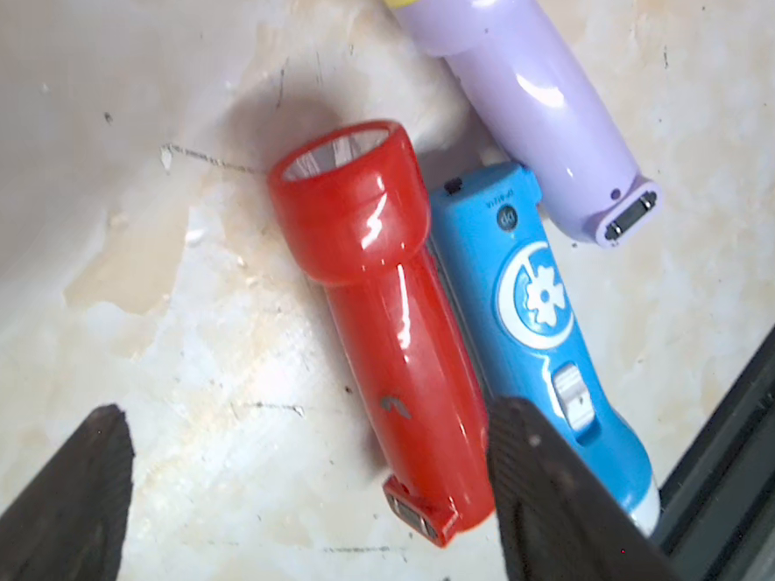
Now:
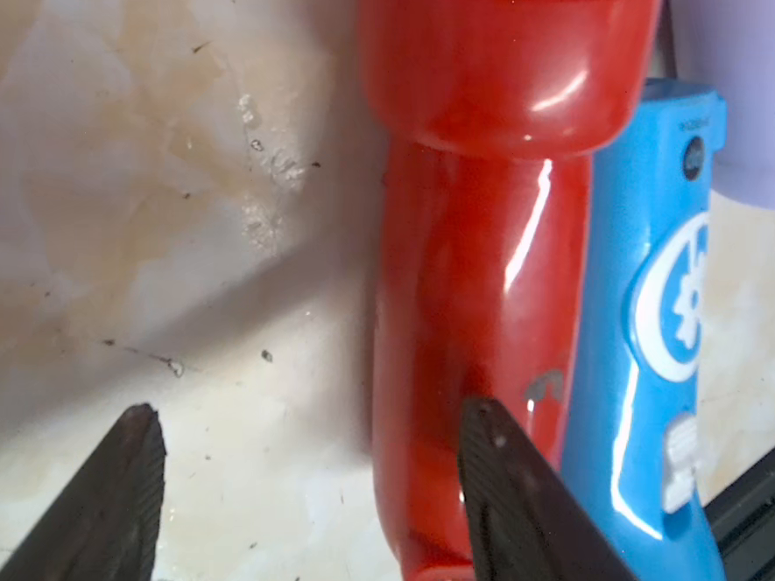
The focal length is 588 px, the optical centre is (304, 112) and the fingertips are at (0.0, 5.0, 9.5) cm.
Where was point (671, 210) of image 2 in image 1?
[500, 252]
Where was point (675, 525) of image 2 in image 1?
[588, 436]
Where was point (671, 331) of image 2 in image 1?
[532, 319]
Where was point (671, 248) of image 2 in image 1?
[509, 273]
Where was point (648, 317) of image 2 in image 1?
[510, 316]
